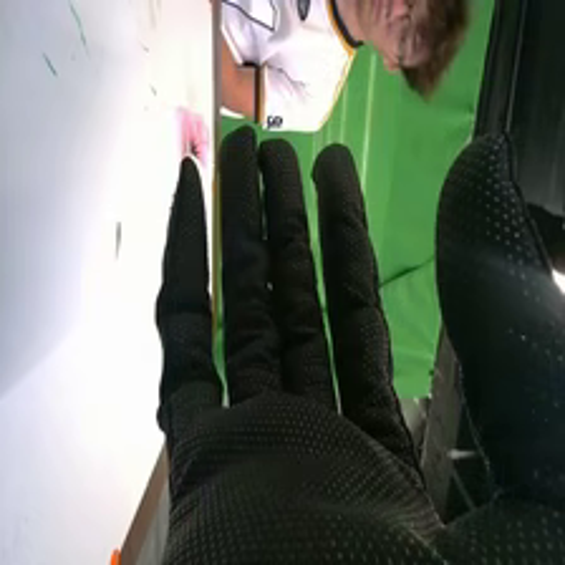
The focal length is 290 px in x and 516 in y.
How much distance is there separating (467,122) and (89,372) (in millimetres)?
1456

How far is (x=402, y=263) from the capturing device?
136.0cm

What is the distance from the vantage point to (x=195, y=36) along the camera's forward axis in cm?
35.0

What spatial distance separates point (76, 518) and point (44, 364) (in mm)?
64

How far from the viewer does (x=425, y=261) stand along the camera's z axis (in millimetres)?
1353

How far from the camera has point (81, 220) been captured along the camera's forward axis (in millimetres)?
175

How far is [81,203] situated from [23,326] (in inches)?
2.10

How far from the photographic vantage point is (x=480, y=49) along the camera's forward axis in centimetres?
117.4

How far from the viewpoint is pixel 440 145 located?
1.250 metres

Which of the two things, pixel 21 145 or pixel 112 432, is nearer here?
pixel 21 145

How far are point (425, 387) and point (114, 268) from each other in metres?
1.568

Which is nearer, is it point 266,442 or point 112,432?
point 266,442

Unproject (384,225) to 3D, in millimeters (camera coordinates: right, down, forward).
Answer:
(464, -144, 1331)

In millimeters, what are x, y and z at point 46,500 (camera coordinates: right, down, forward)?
(-131, 68, 155)

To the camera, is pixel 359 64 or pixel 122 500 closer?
pixel 122 500

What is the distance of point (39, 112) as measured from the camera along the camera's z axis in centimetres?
14.4

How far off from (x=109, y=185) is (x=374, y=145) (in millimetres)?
1225

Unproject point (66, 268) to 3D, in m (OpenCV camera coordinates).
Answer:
(-0.127, -0.004, 0.165)

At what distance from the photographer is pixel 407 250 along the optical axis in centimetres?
134.9

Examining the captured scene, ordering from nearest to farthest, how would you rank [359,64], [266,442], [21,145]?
[266,442], [21,145], [359,64]

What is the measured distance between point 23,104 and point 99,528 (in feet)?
0.520

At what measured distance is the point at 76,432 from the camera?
175 mm

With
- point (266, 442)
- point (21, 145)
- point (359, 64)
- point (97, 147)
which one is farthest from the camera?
point (359, 64)
